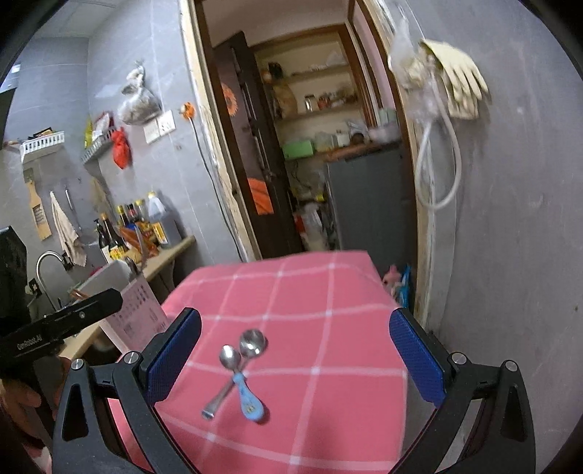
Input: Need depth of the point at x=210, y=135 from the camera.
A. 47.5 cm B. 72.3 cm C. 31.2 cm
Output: B.
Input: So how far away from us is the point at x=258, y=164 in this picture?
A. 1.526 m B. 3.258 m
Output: A.
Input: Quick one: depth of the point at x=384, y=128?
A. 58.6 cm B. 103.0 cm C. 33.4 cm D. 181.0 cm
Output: B.
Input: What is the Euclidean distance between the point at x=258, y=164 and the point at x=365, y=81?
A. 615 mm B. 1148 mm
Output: B.
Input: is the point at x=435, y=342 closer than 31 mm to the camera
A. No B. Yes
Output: A.
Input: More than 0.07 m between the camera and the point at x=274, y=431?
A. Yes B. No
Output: A.
